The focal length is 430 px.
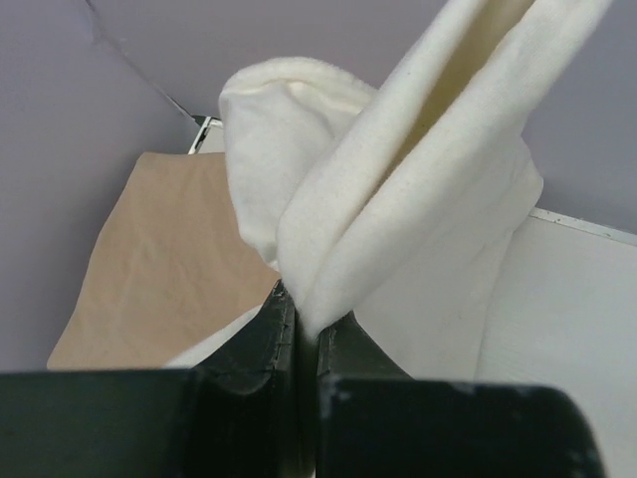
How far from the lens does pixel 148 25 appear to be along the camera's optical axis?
345 mm

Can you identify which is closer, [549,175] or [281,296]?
[281,296]

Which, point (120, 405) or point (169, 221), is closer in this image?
point (120, 405)

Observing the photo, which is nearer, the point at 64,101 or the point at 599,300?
the point at 599,300

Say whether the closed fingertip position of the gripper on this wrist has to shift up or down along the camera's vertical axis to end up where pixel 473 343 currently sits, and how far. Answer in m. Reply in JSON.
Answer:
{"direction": "down", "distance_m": 0.059}

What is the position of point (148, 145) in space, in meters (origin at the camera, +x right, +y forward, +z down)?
(-0.183, 0.471, -0.101)

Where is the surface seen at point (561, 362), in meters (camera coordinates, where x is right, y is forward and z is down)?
(0.173, 0.297, 0.088)

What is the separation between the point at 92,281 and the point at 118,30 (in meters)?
0.22

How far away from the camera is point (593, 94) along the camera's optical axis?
0.698ft

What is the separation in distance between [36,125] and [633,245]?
48.3 cm

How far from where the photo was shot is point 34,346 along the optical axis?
0.43 m

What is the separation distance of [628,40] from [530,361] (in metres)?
0.21

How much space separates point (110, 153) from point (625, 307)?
0.47 meters

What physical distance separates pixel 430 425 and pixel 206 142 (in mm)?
492

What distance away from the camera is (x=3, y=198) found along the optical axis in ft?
1.20

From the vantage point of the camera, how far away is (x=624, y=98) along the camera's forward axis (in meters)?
0.21

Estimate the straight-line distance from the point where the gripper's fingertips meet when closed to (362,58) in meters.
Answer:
0.19

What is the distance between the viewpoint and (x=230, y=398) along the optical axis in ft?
0.14

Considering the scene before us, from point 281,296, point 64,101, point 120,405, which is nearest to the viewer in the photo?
point 120,405

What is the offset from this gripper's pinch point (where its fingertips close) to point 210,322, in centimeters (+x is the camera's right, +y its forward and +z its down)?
(-8.1, 17.9, 4.4)

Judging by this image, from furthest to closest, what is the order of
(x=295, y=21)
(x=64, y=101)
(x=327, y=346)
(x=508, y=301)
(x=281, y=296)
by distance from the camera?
(x=64, y=101) > (x=508, y=301) > (x=295, y=21) > (x=281, y=296) > (x=327, y=346)

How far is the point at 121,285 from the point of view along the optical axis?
0.37 meters

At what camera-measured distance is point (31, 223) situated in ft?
1.29

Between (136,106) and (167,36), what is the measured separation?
0.375 ft

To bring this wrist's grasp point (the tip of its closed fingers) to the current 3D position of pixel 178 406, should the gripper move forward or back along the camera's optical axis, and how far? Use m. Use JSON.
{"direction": "back", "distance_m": 0.114}

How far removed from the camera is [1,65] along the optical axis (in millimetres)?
330

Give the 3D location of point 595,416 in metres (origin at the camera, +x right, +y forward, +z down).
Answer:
(0.187, 0.280, 0.120)
